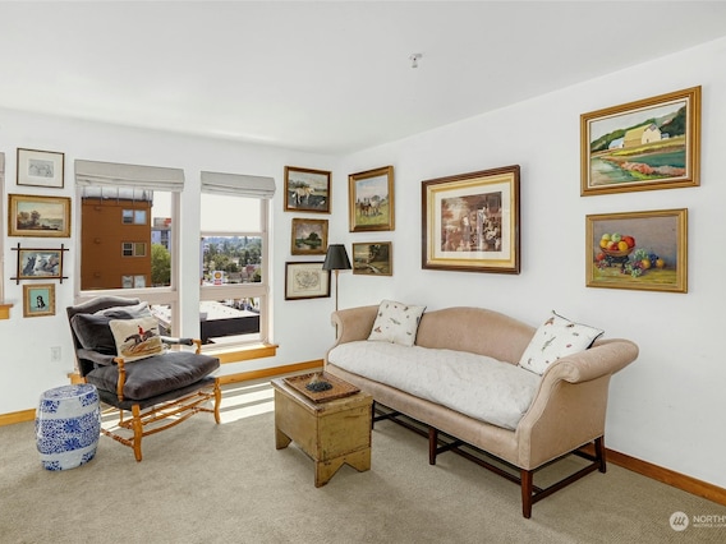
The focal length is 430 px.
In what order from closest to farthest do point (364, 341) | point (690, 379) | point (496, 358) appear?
point (690, 379), point (496, 358), point (364, 341)

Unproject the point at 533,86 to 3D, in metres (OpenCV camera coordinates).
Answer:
(1.24, -1.35, 3.12)

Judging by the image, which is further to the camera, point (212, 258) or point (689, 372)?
point (212, 258)

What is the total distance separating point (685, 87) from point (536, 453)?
91.8 inches

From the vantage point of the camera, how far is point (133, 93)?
317 centimetres

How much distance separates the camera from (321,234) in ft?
17.4

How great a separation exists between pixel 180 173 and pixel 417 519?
12.3 ft

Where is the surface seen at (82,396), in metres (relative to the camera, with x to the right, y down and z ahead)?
(-1.89, 0.84, 2.83)

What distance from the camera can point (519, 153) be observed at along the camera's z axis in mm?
3481

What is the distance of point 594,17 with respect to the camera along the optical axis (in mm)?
2202

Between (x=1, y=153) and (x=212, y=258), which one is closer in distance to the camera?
(x=1, y=153)

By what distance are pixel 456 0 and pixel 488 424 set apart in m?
2.27

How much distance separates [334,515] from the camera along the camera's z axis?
228cm

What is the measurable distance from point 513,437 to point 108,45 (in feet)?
10.5

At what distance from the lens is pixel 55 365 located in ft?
12.2

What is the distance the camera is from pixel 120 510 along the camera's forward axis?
7.60 feet

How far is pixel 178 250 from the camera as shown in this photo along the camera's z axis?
441 cm

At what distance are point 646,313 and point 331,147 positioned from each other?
351cm

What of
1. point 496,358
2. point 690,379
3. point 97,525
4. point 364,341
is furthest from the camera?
point 364,341

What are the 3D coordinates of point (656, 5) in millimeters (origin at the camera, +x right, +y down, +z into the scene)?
(1437, -1308, 2115)

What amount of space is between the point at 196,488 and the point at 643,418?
2844 millimetres

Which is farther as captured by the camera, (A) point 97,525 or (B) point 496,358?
(B) point 496,358

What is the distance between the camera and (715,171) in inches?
97.5
